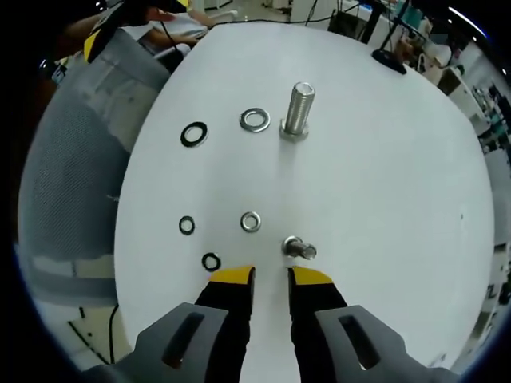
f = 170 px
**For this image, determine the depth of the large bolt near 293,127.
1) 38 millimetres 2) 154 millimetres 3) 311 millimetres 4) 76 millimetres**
2)

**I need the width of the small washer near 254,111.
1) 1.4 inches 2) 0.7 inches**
1)

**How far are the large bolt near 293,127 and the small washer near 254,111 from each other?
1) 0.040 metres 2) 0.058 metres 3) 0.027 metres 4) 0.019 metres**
2)

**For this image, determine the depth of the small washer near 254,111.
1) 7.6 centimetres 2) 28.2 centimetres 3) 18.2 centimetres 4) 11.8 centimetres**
3)

